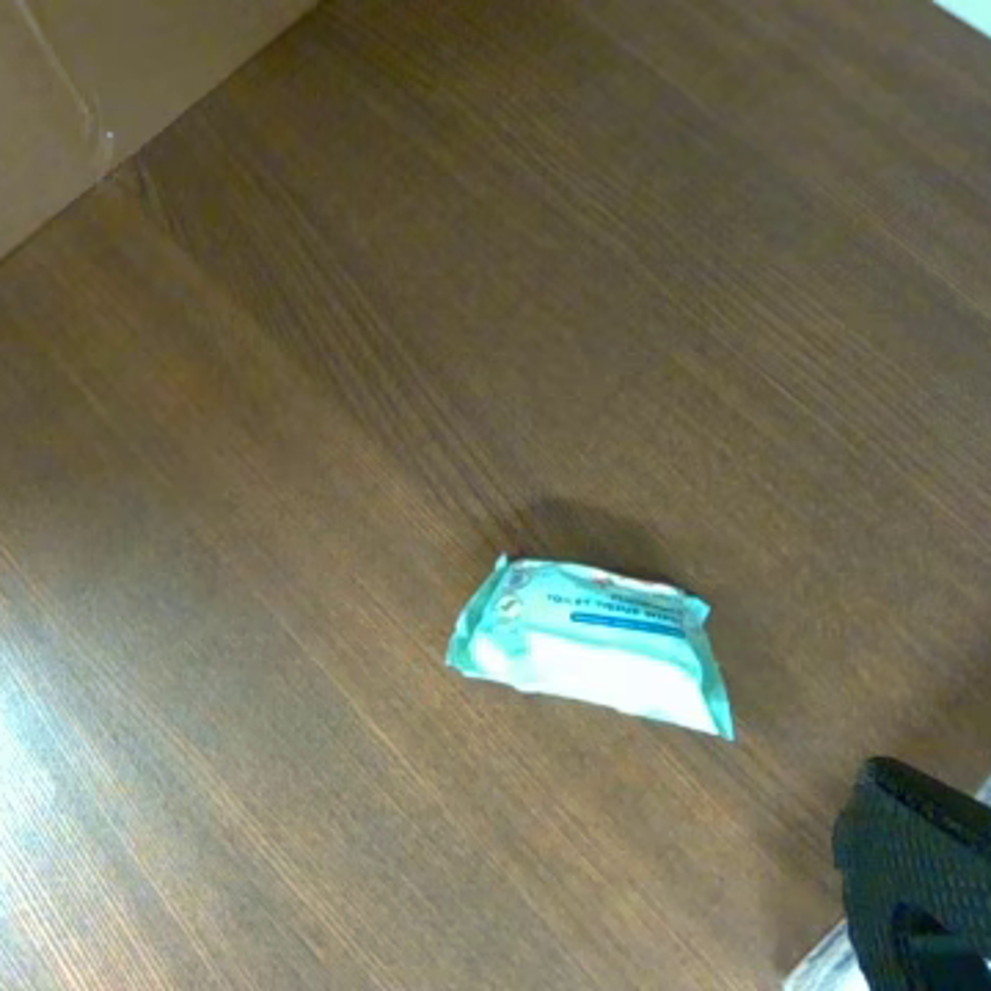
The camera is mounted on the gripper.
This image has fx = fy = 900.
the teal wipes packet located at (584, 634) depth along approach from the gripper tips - 0.254 m
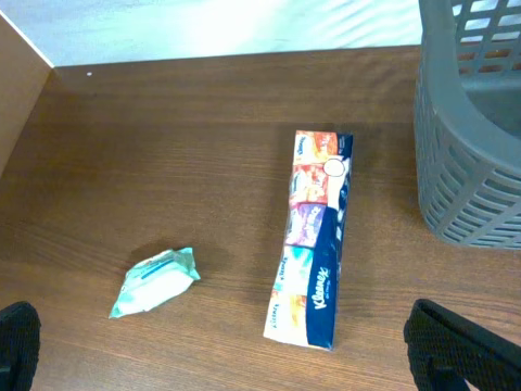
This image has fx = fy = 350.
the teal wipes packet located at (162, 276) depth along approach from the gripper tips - 0.288 m
